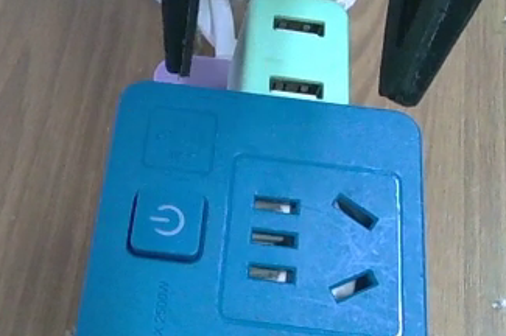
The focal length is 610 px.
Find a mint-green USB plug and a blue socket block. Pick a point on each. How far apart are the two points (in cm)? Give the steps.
Mint-green USB plug: at (291, 52), depth ~ 14.4 cm
Blue socket block: at (254, 293), depth ~ 10.3 cm
Gap across the image ~ 5.2 cm
Depth gap = 14.4 - 10.3 = 4.1 cm
Straight-line distance = sqrt(gap across the image**2 + depth gap**2) = sqrt(5.2**2 + 4.1**2) = 6.6 cm
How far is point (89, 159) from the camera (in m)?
0.229
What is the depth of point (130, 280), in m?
0.104
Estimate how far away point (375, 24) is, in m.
0.237
